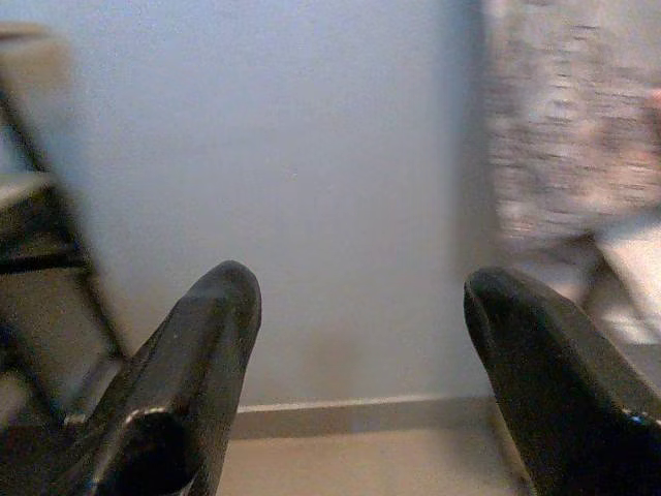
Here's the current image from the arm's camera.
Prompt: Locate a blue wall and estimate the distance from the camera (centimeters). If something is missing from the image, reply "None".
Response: (309, 155), 68.3 centimetres

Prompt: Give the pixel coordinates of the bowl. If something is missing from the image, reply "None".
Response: None

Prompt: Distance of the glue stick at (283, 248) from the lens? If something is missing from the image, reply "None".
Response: None

